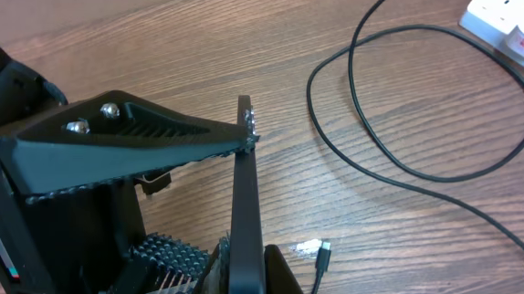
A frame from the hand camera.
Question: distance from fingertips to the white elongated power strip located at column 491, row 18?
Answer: I estimate 15.5in.

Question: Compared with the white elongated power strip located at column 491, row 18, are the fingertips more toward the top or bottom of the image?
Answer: The fingertips are closer to the bottom edge than the white elongated power strip located at column 491, row 18.

